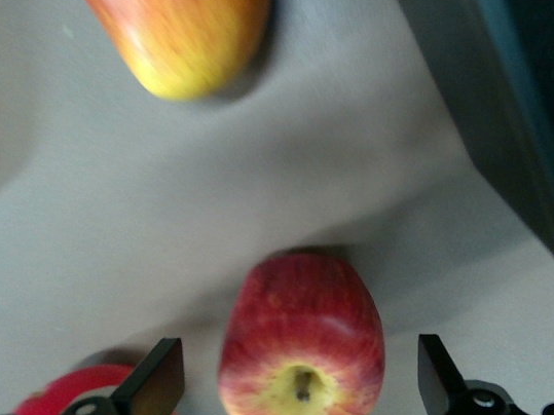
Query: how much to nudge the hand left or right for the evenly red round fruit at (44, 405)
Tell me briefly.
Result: Estimate: 11.4 cm to the left.
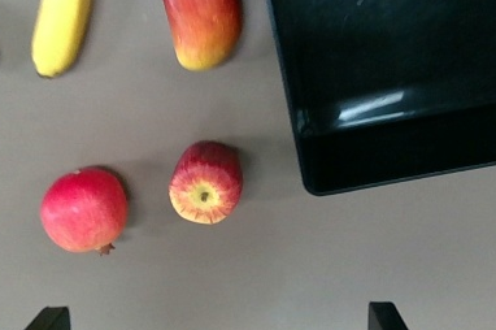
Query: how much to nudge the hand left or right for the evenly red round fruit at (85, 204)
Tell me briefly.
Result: Estimate: 14.3 cm to the left.
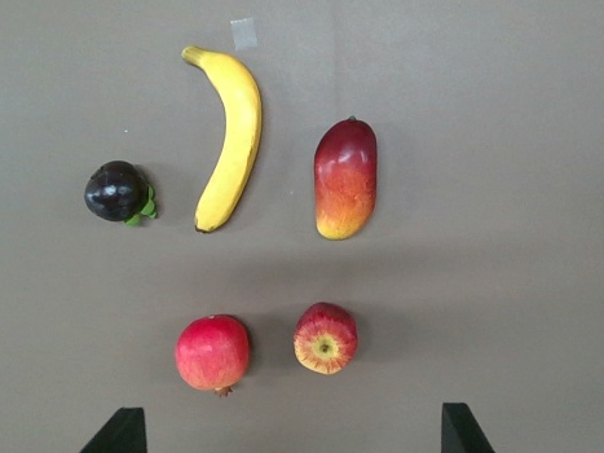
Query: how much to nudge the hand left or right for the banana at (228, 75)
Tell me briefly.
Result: Estimate: 9.0 cm to the left.
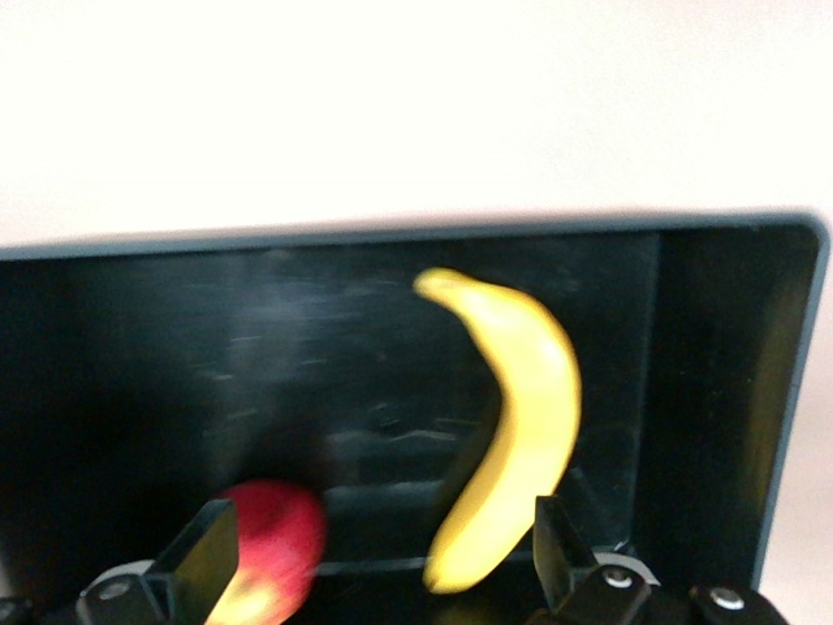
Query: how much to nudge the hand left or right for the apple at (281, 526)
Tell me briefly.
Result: Estimate: 6.2 cm to the left.
